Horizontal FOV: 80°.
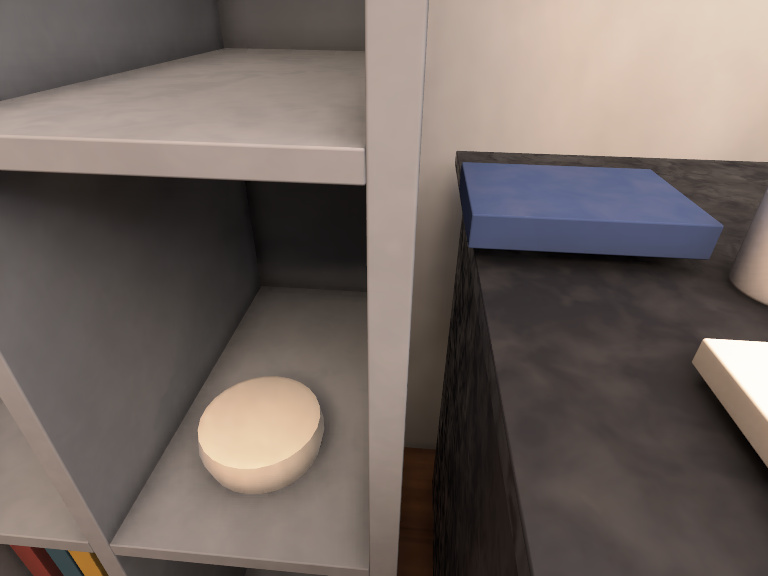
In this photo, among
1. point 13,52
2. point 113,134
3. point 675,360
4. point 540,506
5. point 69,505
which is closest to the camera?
point 540,506

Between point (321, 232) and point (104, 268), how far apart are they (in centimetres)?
45.8

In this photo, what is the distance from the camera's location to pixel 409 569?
3.396ft

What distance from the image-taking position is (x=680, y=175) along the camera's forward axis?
2.234 ft

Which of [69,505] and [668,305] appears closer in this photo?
[668,305]

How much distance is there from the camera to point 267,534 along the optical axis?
20.58 inches

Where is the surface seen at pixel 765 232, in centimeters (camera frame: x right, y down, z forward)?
(31.3, -4.6, 37.5)

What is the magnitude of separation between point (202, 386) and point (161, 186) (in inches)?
12.52

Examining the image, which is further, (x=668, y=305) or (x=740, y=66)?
(x=740, y=66)

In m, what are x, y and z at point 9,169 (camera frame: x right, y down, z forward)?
(-0.226, -0.072, 0.276)

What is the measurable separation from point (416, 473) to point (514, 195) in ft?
3.25

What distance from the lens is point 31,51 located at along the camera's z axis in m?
0.38

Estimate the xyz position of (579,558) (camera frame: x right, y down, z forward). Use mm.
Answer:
(90, 125, 210)

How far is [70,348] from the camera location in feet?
1.43

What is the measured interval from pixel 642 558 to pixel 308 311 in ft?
2.43

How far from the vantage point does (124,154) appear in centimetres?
26.5

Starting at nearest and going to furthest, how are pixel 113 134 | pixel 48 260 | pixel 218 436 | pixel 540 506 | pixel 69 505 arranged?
1. pixel 540 506
2. pixel 113 134
3. pixel 48 260
4. pixel 69 505
5. pixel 218 436

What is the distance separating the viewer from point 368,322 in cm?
31.5

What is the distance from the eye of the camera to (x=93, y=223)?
18.05 inches

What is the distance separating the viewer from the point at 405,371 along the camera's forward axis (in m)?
0.34

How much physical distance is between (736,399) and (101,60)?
0.60 meters

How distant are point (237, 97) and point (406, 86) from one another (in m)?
0.20
